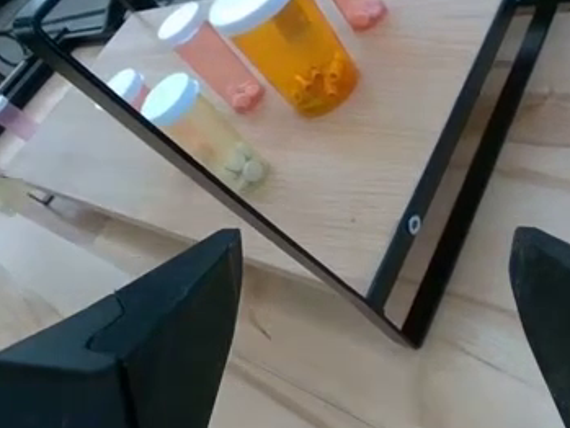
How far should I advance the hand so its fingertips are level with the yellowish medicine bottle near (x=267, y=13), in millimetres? About 128 mm
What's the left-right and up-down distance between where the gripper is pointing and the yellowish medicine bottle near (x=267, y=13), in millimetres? Left: 32 mm and up: 36 mm
